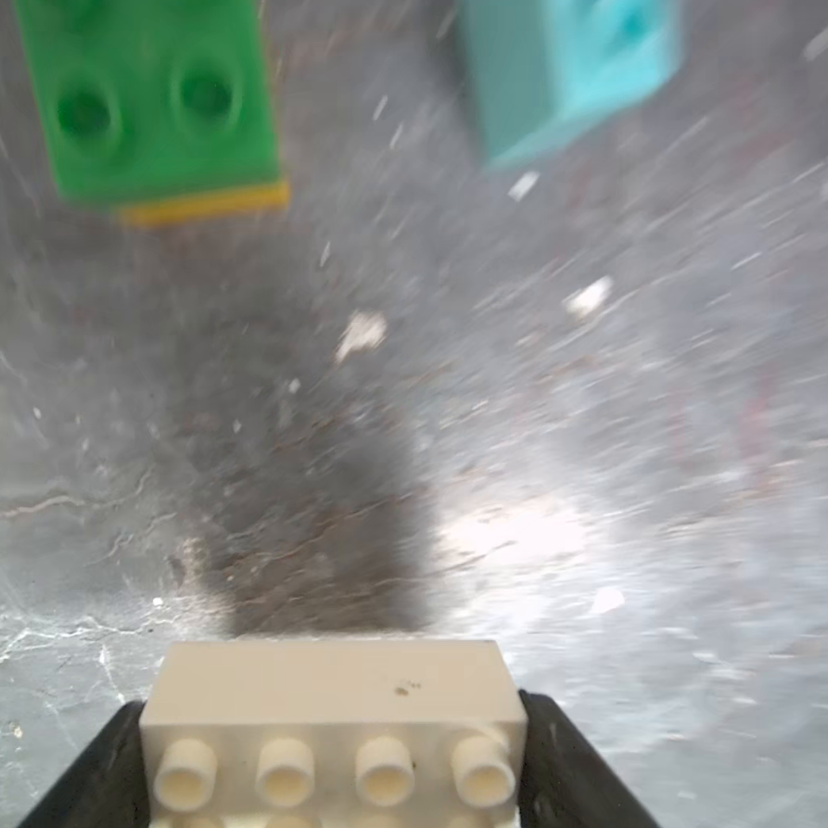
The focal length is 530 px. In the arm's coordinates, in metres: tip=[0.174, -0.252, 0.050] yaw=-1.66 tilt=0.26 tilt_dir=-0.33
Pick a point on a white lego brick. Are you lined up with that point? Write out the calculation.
White lego brick: at (331, 698)
Going straight down, the gripper lands at: (336, 736)
Error right in the image ≈ -0.001 m
Error up in the image ≈ 0.012 m
Image right, in the arm's axes = (cos(yaw), sin(yaw)) = (cos(-1.66), sin(-1.66)) = (-0.089, -0.996)
Image up, in the arm's axes = (-sin(yaw), cos(yaw)) = (0.996, -0.089)
Move = error right × image right + error up × image up = -0.001 × (-0.089, -0.996) + 0.012 × (0.996, -0.089) = (0.012, 0.000) m
Target = tip + move = (0.174, -0.252) + (0.012, 0.000) = (0.186, -0.252) m
Distance to move = √(0.012² + 0.000²) = 0.012 m
Lined up (within 0.02 m)? 0.012 < 0.02, so yes
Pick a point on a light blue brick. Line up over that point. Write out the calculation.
Light blue brick: at (566, 63)
Going straight down, the gripper lands at: (336, 736)
Error right in the image ≈ 0.032 m
Error up in the image ≈ 0.101 m
Image right, in the arm's axes = (cos(yaw), sin(yaw)) = (cos(-1.66), sin(-1.66)) = (-0.089, -0.996)
Image up, in the arm's axes = (-sin(yaw), cos(yaw)) = (0.996, -0.089)
Move = error right × image right + error up × image up = 0.032 × (-0.089, -0.996) + 0.101 × (0.996, -0.089) = (0.098, -0.041) m
Target = tip + move = (0.174, -0.252) + (0.098, -0.041) = (0.272, -0.293) m
Distance to move = √(0.098² + (-0.041)²) = 0.106 m
Lined up before the move (within 0.02 m)? 0.106 ≥ 0.02, so no
